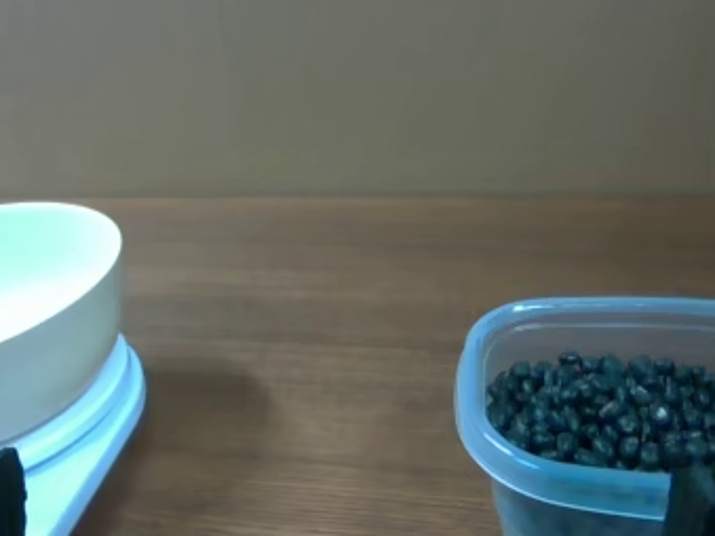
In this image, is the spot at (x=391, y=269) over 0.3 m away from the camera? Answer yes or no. Yes.
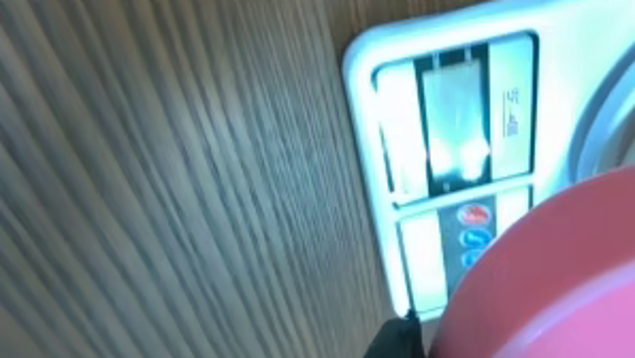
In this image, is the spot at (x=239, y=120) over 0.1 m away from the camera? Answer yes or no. Yes.
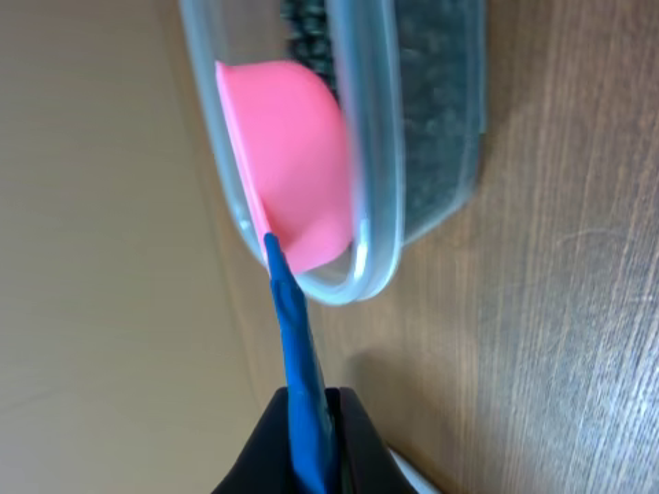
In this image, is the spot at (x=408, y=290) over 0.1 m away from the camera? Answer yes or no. Yes.
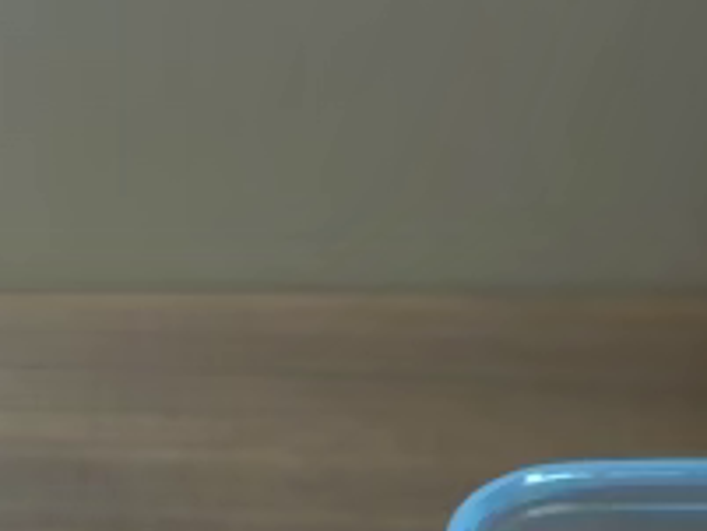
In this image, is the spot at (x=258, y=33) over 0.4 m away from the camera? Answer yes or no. Yes.
